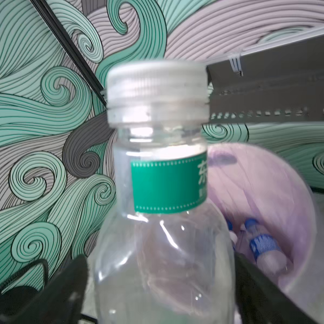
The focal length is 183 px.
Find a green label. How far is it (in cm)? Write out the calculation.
Pixel: (161, 181)
Endpoints: (132, 189), (207, 180)
Size in the image = sqrt((207 - 132)**2 + (189 - 180)**2) = 76 px
Real size ~ 3.2 cm
Distance from the camera = focal length * real size / size in the image = 183 * 3.2 / 76 = 7.7 cm
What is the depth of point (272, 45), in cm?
32.7
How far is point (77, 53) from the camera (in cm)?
65.8
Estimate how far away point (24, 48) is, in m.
0.56
